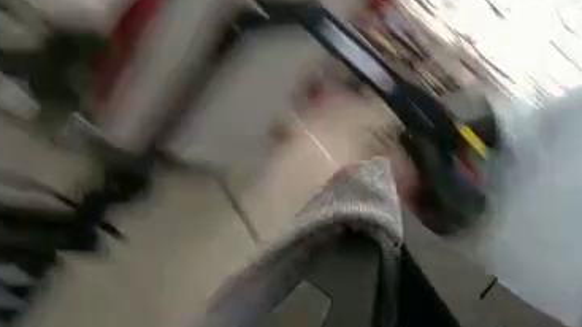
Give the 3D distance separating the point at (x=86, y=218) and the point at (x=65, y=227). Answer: about 3.7 cm
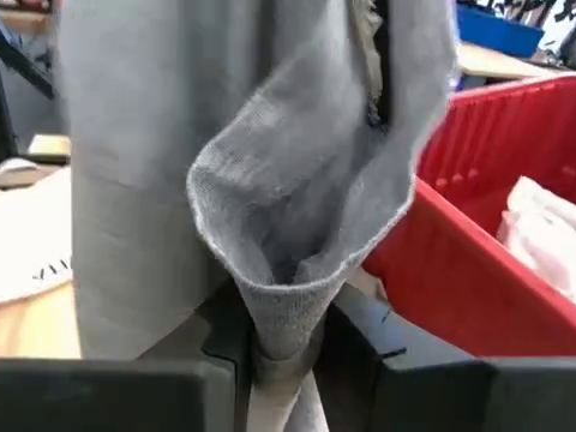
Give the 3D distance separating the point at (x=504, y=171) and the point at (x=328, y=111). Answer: about 72.5 cm
